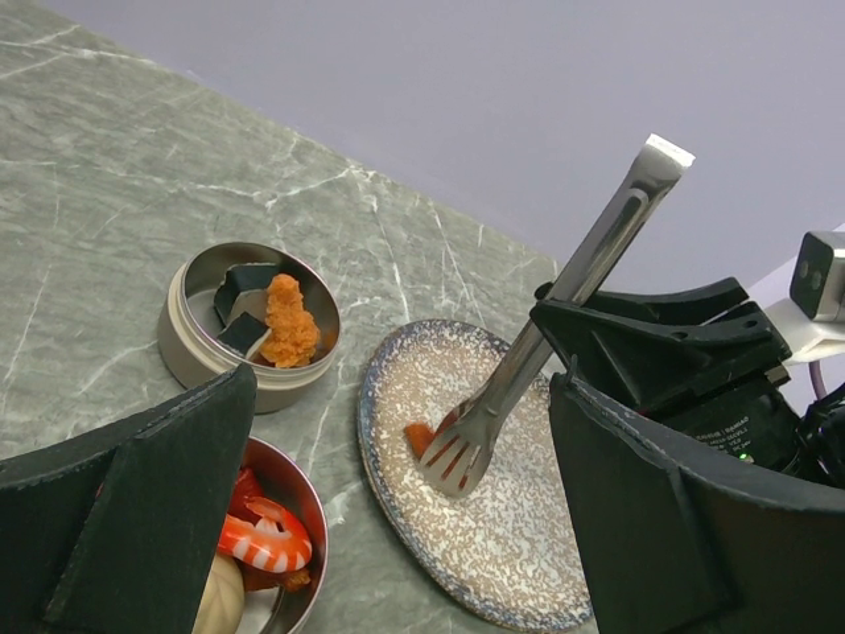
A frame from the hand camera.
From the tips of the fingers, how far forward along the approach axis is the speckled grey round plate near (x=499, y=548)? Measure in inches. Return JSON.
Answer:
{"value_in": 1.3}
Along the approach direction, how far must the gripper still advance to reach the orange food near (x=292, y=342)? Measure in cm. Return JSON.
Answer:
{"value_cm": 13.3}
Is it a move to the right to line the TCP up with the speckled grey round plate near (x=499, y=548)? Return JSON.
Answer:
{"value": true}
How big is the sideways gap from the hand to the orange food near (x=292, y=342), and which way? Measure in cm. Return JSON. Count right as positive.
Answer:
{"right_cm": -8.4}
